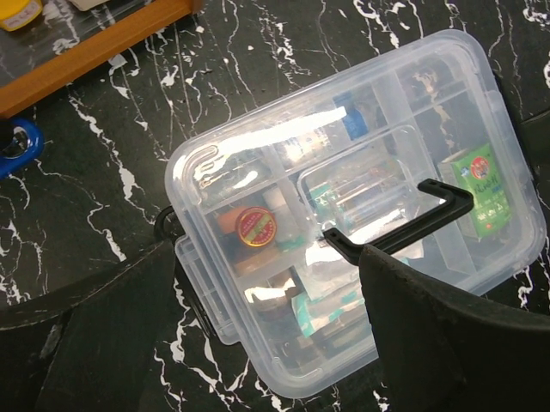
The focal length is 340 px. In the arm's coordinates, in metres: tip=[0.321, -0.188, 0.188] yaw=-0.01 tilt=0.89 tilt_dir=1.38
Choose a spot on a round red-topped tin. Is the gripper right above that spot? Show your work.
Round red-topped tin: at (255, 225)
Where the gripper would land: (249, 241)
Offset right in the image ≈ 0.004 m
Offset up in the image ≈ 0.009 m
Image right, in the arm's axes = (cos(yaw), sin(yaw)) = (cos(-0.01), sin(-0.01)) = (1.000, -0.010)
Image up, in the arm's axes = (-sin(yaw), cos(yaw)) = (0.010, 1.000)
Move = offset right × image right + offset up × image up = 0.004 × (1.000, -0.010) + 0.009 × (0.010, 1.000) = (0.004, 0.009) m
Target = tip + move = (0.321, -0.188) + (0.004, 0.009) = (0.325, -0.179) m
Length of the move = √(0.004² + 0.009²) = 0.010 m
Lined up (within 0.02 m)? 0.010 < 0.02, so yes
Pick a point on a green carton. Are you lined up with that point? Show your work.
Green carton: at (480, 188)
Where the gripper would land: (249, 241)
Offset right in the image ≈ 0.153 m
Offset up in the image ≈ 0.033 m
Image right, in the arm's axes = (cos(yaw), sin(yaw)) = (cos(-0.01), sin(-0.01)) = (1.000, -0.010)
Image up, in the arm's axes = (-sin(yaw), cos(yaw)) = (0.010, 1.000)
Move = offset right × image right + offset up × image up = 0.153 × (1.000, -0.010) + 0.033 × (0.010, 1.000) = (0.153, 0.031) m
Target = tip + move = (0.321, -0.188) + (0.153, 0.031) = (0.474, -0.157) m
Length of the move = √(0.153² + 0.031²) = 0.156 m
Lined up (within 0.02 m)? 0.156 ≥ 0.02, so no
